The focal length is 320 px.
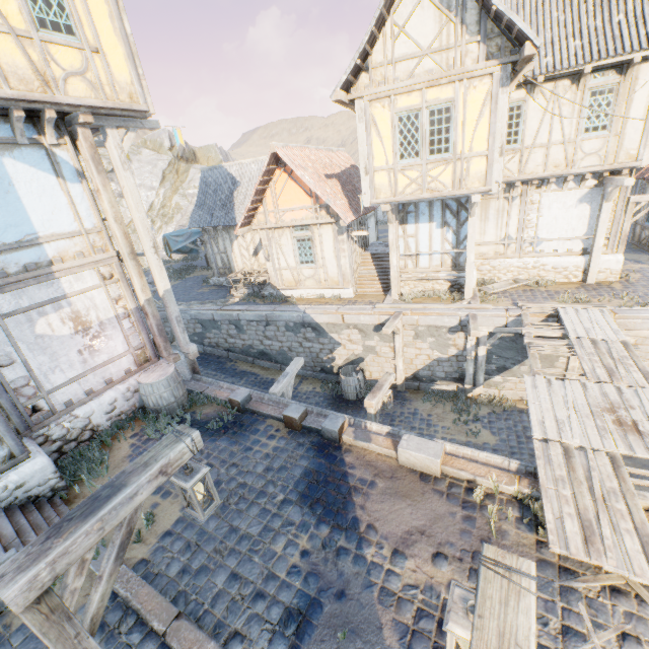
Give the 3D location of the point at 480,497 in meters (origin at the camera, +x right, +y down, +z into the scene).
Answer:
(2.50, 2.77, 5.20)

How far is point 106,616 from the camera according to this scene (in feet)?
14.5

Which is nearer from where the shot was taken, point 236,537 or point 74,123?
point 236,537

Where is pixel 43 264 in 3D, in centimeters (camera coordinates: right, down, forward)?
(-583, -125, 672)

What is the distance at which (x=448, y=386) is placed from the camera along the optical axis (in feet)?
41.4

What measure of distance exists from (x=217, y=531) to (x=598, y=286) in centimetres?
1456

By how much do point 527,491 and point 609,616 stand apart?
1526 mm

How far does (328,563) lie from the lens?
4668 mm

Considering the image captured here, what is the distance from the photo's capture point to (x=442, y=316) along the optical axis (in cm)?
1151

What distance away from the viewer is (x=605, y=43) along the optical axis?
9570 millimetres

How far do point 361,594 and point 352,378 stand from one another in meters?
8.53

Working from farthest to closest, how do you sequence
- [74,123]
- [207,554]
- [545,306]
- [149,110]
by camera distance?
[545,306]
[149,110]
[74,123]
[207,554]

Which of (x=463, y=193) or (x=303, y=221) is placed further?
(x=303, y=221)

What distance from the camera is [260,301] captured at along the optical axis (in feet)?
51.5

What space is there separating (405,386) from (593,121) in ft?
35.8

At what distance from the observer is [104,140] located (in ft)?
24.5

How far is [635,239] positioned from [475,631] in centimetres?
2113

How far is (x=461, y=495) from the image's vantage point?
5332 mm

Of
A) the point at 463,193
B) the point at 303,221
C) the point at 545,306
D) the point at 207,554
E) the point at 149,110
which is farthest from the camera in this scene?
the point at 303,221

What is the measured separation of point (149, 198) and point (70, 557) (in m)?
40.7

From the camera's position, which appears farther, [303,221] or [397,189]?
[303,221]

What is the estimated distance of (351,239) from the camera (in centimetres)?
1417

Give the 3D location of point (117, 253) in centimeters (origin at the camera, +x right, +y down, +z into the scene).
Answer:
(-508, -175, 795)
